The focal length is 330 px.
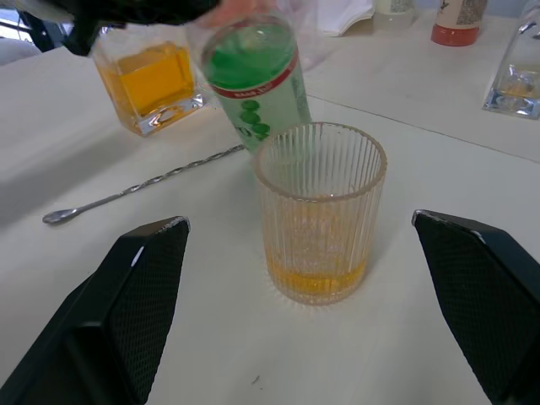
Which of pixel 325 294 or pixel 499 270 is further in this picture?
pixel 325 294

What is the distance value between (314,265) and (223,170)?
0.168 m

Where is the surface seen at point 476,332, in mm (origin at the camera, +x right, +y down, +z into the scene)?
(47, 30, 74)

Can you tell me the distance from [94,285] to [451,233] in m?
0.082

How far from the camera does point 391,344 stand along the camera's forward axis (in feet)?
0.635

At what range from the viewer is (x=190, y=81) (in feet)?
1.260

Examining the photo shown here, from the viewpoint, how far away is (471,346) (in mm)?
77

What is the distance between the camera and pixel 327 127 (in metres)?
0.190

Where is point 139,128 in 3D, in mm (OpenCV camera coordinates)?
(-144, -79, 363)

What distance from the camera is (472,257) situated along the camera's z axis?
73mm

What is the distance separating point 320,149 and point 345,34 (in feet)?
1.494

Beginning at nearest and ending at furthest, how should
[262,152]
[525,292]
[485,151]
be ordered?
[525,292]
[262,152]
[485,151]

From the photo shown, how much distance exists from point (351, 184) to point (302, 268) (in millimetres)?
56

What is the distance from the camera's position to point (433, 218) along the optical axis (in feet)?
0.302

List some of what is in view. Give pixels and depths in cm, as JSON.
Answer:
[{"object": "squat square bottle", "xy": [154, 85], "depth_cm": 35.4}]

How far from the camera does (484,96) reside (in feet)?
1.262

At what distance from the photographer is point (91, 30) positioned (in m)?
0.175

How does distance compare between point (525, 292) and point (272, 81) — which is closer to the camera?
point (525, 292)
